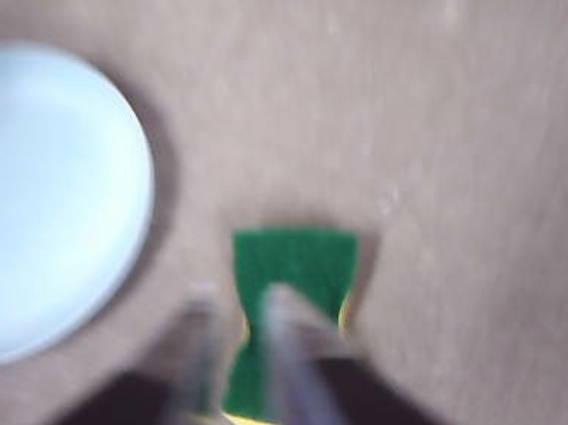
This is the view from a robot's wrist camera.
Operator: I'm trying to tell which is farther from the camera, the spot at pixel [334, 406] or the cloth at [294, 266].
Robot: The cloth at [294, 266], it's more distant.
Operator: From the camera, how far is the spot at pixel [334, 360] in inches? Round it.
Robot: It's 4 inches away.
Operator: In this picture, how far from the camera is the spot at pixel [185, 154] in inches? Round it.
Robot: Roughly 16 inches from the viewpoint.
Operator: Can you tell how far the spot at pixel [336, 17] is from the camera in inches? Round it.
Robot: The spot at pixel [336, 17] sits about 17 inches away.
